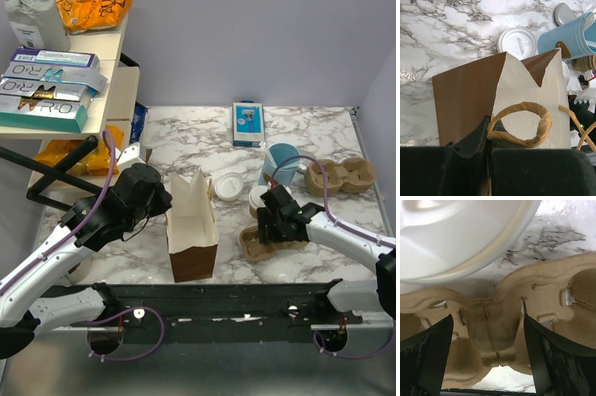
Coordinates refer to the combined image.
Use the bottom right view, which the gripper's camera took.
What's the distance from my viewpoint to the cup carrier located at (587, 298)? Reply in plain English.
Roughly 0.140 m.
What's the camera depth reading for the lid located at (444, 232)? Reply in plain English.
Roughly 0.045 m.
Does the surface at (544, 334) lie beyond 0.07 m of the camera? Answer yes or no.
yes
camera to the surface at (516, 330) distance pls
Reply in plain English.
Close to 0.138 m.
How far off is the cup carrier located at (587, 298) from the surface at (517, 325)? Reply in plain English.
Around 0.066 m.
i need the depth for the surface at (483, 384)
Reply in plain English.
0.220 m or so.
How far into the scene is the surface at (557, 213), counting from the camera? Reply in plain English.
Somewhere near 0.133 m.
